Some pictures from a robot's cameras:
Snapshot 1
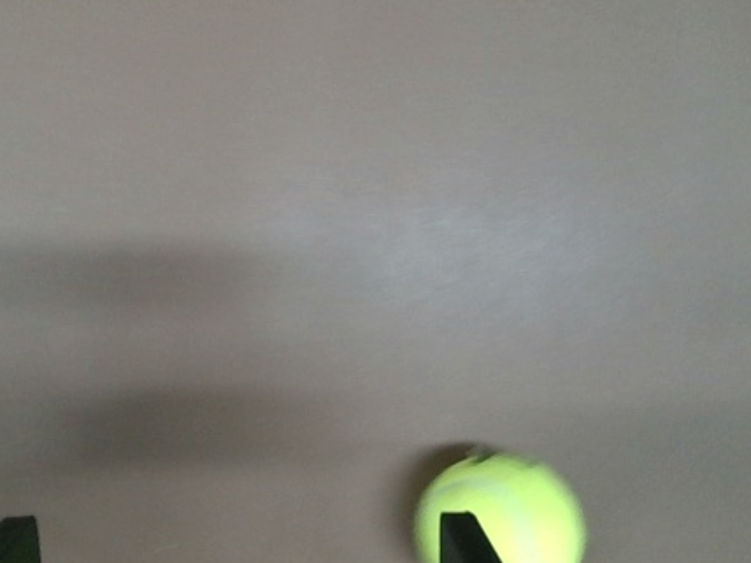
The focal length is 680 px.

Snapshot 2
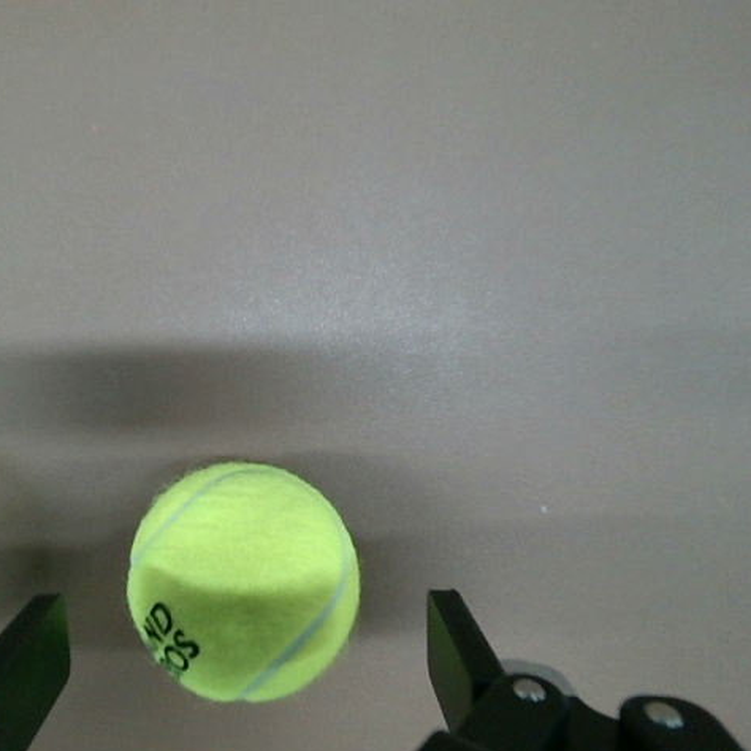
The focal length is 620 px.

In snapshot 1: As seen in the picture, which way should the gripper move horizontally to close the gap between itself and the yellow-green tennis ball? Right
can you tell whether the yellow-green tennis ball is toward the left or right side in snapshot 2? Left
